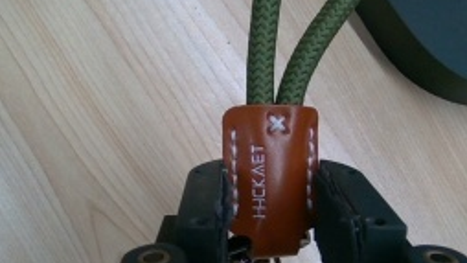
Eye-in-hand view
A gripper closing on the brown leather tag seen at [269, 131] needs an opening of about 0.019 m.
The scene depth at the brown leather tag seen at [269, 131] is 0.092 m.
Based on the photo, the length of the brown leather tag seen at [269, 131] is estimated at 0.036 m.
